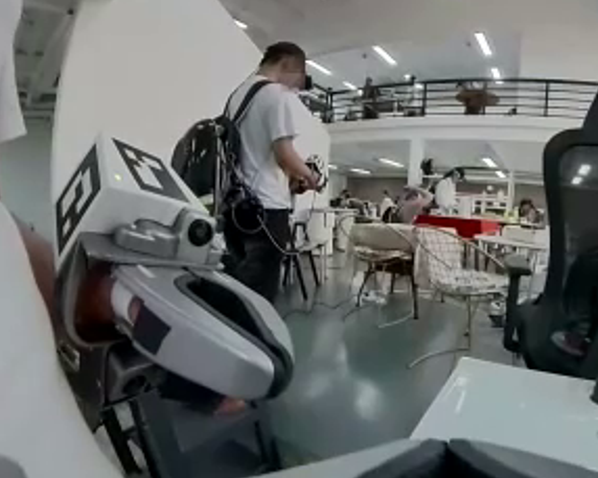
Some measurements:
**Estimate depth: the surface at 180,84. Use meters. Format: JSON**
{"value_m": 3.74}

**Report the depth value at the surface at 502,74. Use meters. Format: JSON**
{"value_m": 5.22}

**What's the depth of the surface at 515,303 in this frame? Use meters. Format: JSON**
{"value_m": 0.82}

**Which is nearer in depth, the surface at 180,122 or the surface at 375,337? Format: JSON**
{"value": "surface at 375,337"}

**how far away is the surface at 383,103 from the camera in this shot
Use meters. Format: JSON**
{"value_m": 6.92}

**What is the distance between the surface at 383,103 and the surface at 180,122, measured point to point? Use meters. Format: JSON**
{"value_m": 4.74}

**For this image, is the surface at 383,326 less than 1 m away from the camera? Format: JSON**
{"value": false}

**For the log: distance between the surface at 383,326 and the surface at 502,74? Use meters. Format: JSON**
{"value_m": 6.07}

